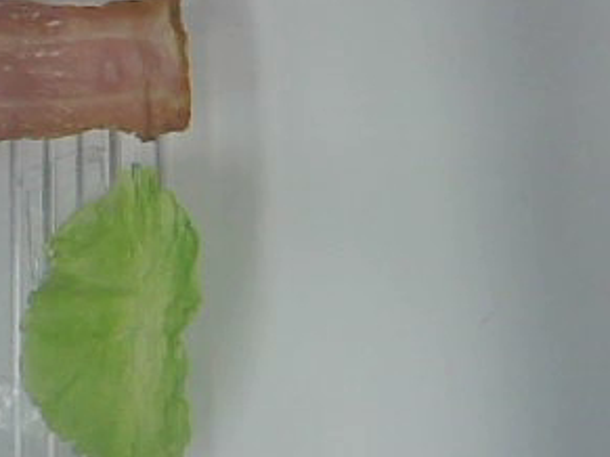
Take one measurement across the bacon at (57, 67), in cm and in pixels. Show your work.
Actual size ≈ 4.4 cm
Edge pixels: (53, 6), (62, 135)
Apparent size = √((62 - 53)² + (135 - 6)²) = 129 px
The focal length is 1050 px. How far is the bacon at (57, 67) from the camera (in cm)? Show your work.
Depth = focal length × actual size / apparent size = 1050 × 4.4 / 129 = 35.8 cm
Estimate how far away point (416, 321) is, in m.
0.378
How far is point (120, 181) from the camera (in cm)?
35.1
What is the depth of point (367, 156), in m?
0.377
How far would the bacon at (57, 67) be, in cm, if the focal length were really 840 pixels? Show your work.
Depth = focal length × actual size / apparent size = 840 × 4.4 / 129 = 28.7 cm
